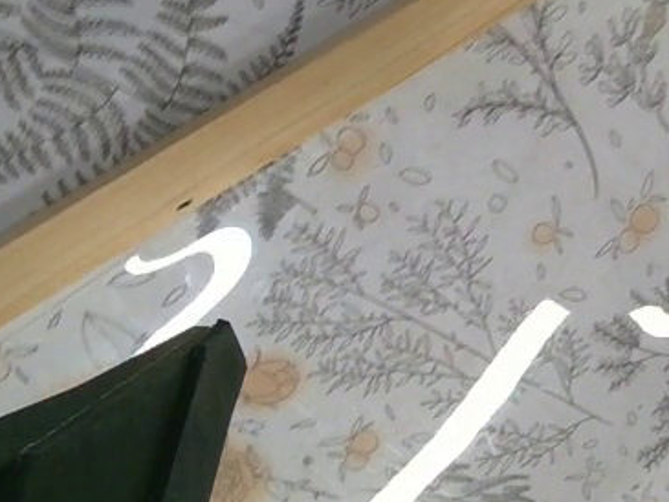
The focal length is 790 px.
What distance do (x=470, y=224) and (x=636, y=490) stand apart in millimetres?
155

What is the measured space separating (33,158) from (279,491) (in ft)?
0.448

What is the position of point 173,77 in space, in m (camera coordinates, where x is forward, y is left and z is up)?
(0.226, 0.043, 0.048)

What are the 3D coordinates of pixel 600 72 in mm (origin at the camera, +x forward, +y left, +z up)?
(254, -90, 60)

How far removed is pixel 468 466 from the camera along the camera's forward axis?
298 millimetres

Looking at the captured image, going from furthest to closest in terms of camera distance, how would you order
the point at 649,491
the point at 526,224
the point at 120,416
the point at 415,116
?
the point at 649,491
the point at 526,224
the point at 415,116
the point at 120,416

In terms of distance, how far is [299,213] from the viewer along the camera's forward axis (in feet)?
0.814

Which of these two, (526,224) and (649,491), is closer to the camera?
(526,224)

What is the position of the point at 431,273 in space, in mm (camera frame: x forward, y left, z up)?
(266, -34, -8)

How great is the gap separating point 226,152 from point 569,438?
0.177 m

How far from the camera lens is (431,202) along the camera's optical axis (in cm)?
25.7

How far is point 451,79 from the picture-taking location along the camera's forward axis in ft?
0.799

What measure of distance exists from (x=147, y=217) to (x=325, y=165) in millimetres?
53

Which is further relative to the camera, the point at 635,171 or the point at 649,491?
the point at 649,491

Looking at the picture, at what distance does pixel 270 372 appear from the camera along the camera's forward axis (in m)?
0.265

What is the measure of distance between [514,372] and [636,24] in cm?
13.2

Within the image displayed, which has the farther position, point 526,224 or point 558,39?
point 526,224

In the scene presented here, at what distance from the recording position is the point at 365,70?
233 mm

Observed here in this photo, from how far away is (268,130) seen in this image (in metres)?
0.234

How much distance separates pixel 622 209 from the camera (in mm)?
274

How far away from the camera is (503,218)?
26.5 centimetres

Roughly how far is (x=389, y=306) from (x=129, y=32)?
116mm

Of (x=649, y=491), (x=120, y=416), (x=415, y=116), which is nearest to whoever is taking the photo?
(x=120, y=416)
